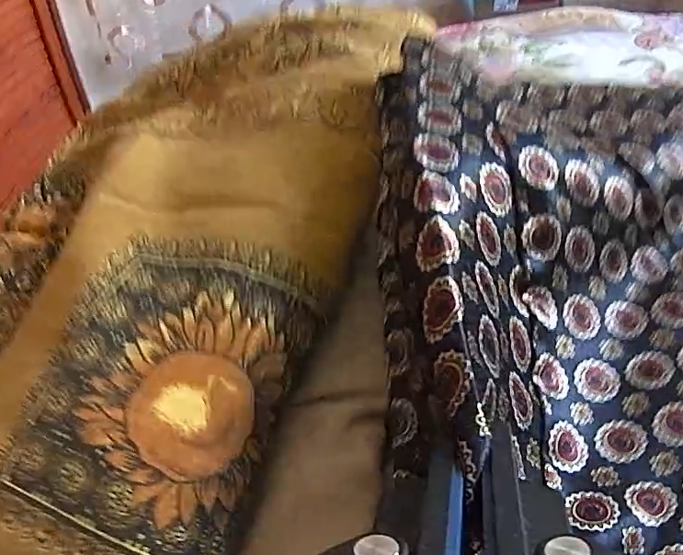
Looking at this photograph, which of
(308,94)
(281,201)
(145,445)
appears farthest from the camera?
(308,94)

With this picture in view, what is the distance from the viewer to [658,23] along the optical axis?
43.84 inches

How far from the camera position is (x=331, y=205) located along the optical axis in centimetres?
19.0

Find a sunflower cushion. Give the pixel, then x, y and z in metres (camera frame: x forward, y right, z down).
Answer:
(138,364), at (0.139, -0.053, 0.021)

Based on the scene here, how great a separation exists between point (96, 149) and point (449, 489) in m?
0.222

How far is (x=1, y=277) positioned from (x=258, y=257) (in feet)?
0.422

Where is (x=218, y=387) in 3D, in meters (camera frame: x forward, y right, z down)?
(0.142, -0.032, 0.027)

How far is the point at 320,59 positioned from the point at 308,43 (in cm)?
1.6

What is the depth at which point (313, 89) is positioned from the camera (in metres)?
0.225

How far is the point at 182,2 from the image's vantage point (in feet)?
5.531

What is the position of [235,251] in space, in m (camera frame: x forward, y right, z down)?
(0.169, -0.032, -0.008)

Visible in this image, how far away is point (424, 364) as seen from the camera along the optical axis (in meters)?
0.129

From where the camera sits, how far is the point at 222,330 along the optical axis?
0.496 ft

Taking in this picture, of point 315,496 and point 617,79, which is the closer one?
point 315,496

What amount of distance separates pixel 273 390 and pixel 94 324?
0.177 feet

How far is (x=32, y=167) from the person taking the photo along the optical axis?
845 mm

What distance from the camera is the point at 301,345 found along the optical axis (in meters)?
0.166

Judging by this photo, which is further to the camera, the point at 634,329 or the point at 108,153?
the point at 108,153
